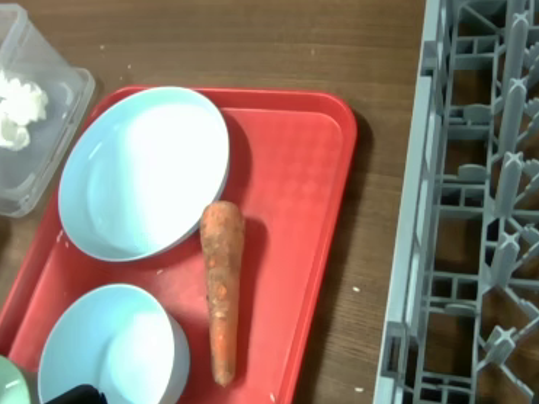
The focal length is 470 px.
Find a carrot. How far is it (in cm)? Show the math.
Pixel: (221, 221)
Edge pixels: (222, 201), (222, 384)
Apparent size = 384 - 201 = 183 px
Physical size: about 14.3 cm
Depth = focal length * physical size / apparent size = 470 * 14.3 / 183 = 36.7 cm
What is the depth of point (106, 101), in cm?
50.1
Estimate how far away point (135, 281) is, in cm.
42.4
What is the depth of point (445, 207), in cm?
35.2
